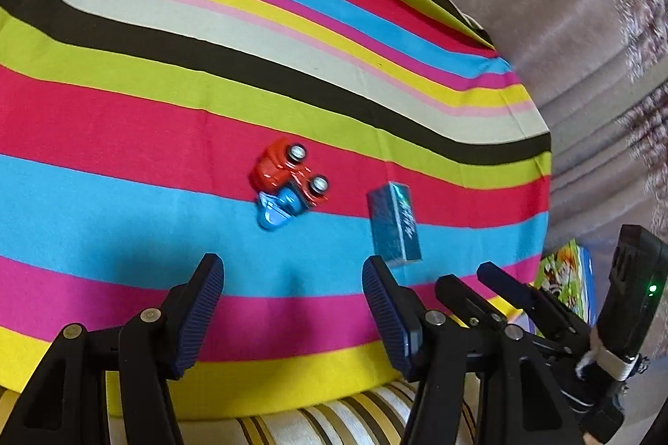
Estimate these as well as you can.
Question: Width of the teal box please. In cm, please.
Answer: 4.0cm

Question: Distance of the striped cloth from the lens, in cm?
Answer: 16.6cm

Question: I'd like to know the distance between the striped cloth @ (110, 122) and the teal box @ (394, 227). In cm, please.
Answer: 22.7cm

